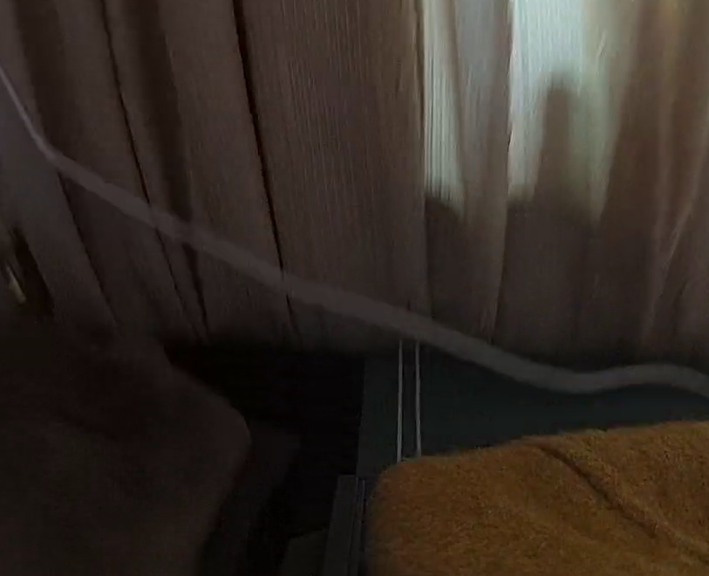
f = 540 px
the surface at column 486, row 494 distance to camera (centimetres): 10
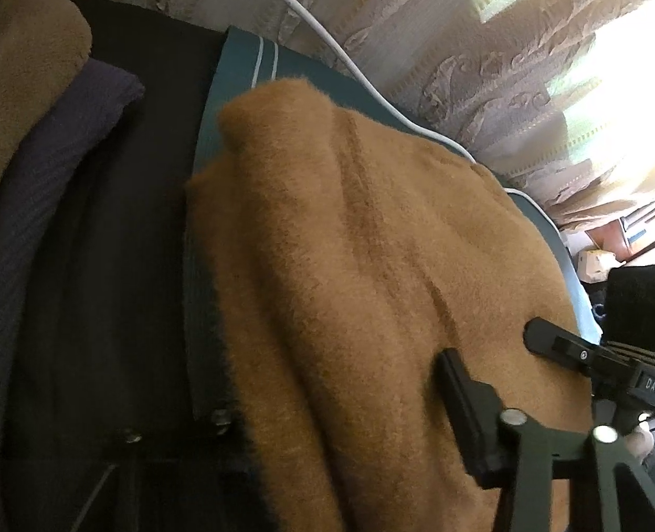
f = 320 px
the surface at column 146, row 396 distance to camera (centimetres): 10
